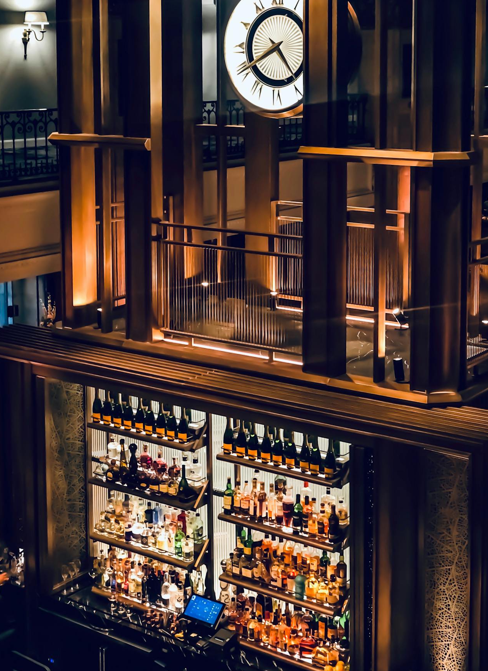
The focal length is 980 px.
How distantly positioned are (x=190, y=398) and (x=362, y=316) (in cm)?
145

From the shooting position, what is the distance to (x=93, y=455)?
690cm

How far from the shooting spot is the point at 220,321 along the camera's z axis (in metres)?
6.21

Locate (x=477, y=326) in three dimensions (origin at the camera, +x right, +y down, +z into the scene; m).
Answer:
(1.39, -0.05, 5.81)

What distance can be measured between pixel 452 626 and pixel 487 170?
8.65m

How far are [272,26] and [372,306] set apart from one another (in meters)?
1.76

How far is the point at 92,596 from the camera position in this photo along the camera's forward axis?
6.79 m

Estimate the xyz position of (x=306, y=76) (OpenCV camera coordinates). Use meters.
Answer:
(0.34, -1.40, 5.25)

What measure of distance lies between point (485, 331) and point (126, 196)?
2.40 metres

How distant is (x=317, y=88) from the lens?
5.22m

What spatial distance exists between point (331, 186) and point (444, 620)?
238 centimetres

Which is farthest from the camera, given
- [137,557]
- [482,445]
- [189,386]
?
[137,557]

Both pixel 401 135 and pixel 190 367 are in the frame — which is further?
pixel 401 135

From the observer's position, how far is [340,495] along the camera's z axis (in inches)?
228

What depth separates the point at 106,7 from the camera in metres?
6.23

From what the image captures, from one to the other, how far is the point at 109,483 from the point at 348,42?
328cm

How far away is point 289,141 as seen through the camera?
527 inches

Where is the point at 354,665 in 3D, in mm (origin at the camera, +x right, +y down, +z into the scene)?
(602, 1791, 5342)

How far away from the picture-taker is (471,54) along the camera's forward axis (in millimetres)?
4823

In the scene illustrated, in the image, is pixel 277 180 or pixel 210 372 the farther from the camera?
pixel 277 180

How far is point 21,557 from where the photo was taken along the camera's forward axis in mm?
7011

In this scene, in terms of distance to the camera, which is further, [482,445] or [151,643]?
[151,643]

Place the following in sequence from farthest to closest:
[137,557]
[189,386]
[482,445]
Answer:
[137,557] → [189,386] → [482,445]
